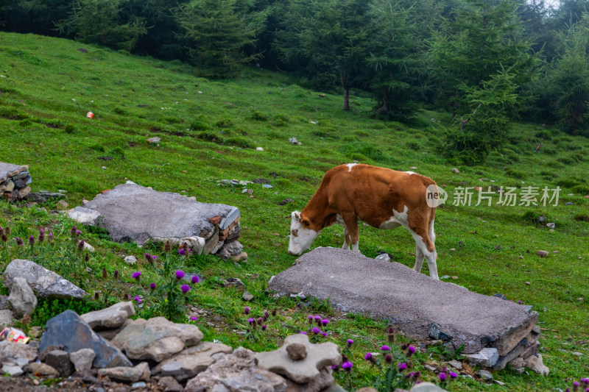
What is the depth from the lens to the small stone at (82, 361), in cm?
503.1
